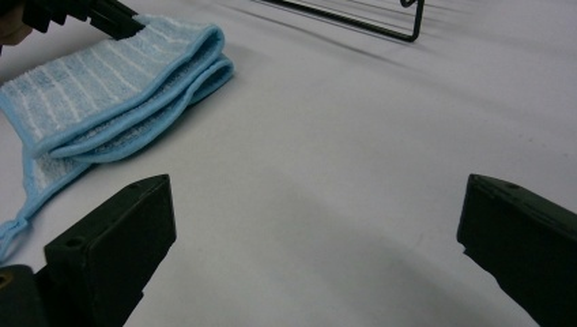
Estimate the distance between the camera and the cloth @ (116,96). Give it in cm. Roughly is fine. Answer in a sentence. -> The camera is separated from the cloth @ (116,96) by 21 cm.
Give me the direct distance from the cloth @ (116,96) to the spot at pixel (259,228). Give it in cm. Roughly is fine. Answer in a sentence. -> The straight-line distance between the cloth @ (116,96) and the spot at pixel (259,228) is 14 cm.
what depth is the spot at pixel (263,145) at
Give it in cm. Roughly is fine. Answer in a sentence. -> The depth at the spot at pixel (263,145) is 19 cm.
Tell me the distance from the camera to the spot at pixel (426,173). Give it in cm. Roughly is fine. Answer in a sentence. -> From the viewpoint of this photo, the spot at pixel (426,173) is 15 cm away.
